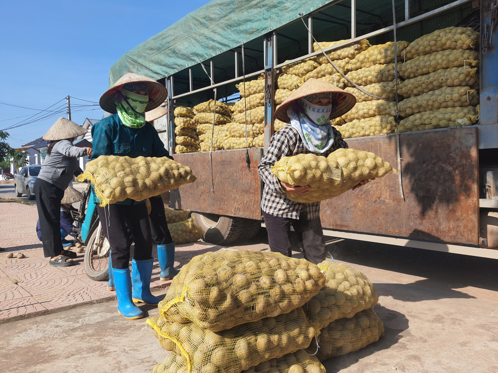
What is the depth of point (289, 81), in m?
4.988
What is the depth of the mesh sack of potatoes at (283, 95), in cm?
507.4
